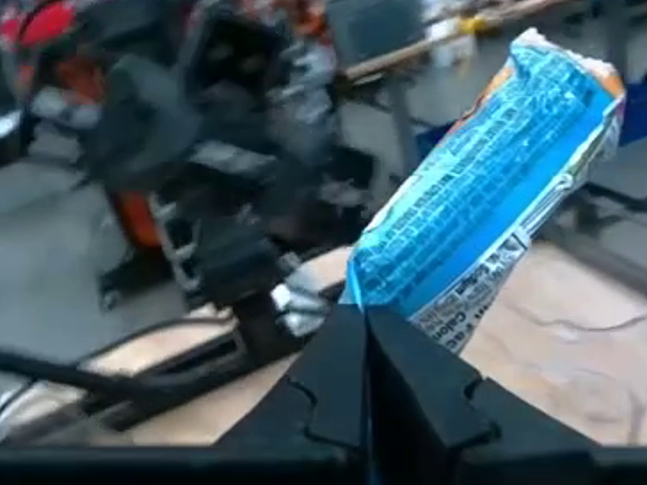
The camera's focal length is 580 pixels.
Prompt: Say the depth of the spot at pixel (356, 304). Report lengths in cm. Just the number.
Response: 10

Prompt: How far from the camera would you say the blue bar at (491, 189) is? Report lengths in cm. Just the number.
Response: 11

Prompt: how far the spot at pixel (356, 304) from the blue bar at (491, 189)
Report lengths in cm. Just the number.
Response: 3

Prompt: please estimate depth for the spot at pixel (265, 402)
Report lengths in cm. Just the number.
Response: 7

